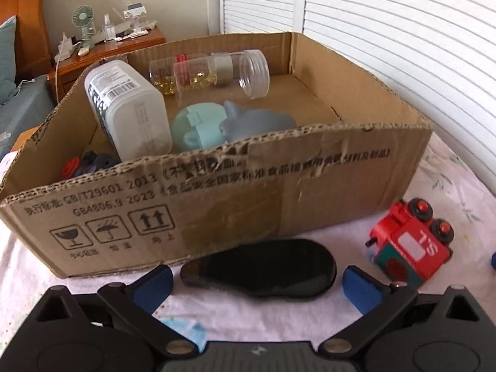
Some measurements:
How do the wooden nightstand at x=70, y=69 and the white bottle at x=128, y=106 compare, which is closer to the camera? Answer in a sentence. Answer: The white bottle is closer.
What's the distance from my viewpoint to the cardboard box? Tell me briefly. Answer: Approximately 127 millimeters.
